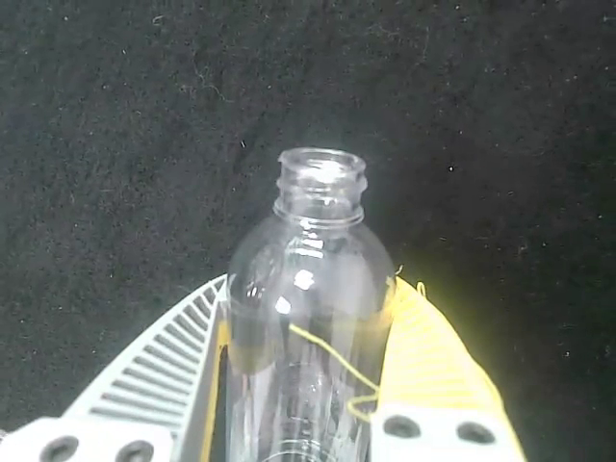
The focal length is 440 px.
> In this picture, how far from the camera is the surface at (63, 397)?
21.5 cm
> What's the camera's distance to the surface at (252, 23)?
17.4 cm
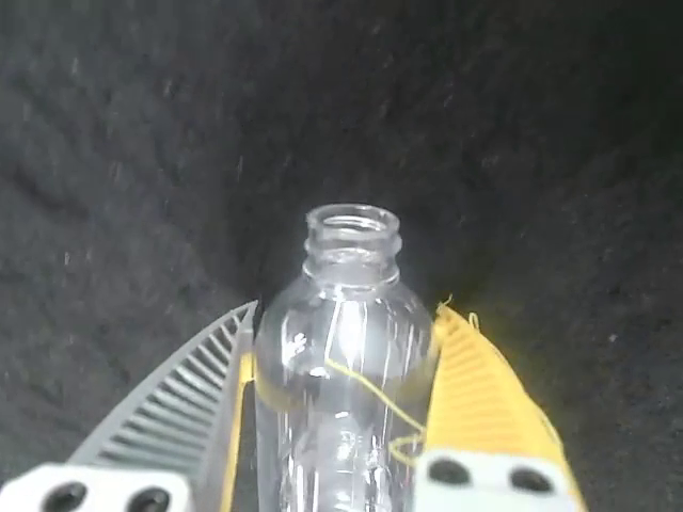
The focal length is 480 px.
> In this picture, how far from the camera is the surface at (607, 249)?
12.1 cm
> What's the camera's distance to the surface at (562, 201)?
11.6 cm
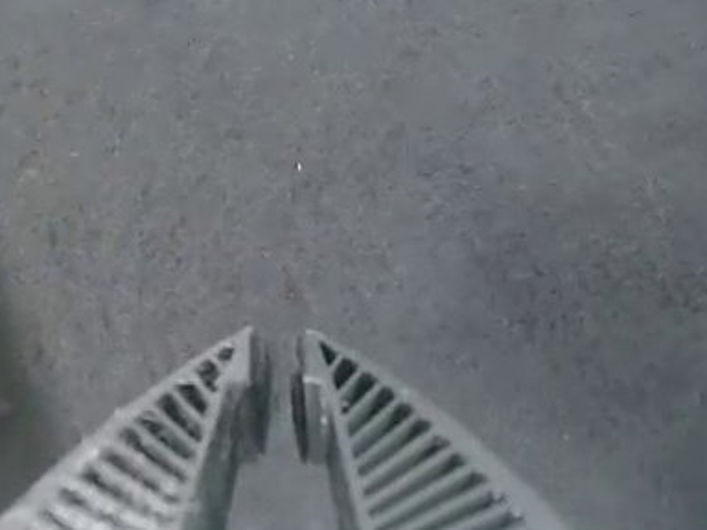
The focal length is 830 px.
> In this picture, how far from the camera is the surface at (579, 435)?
19.7 cm
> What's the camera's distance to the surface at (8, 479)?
21.5 cm
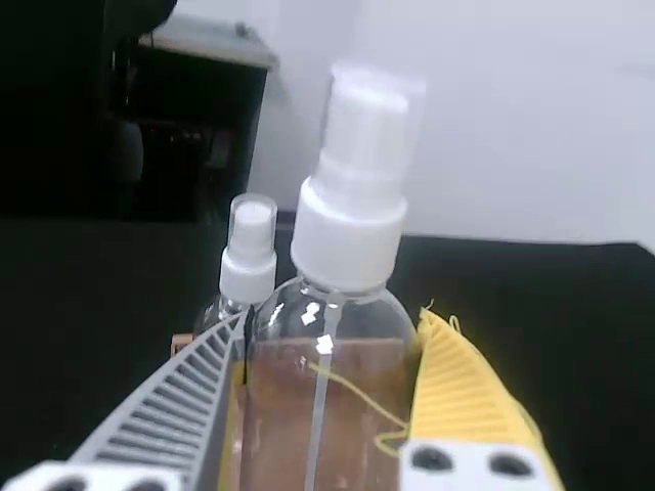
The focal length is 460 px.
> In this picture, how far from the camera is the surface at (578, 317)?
49.5 cm
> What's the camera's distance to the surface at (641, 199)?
71.5 cm
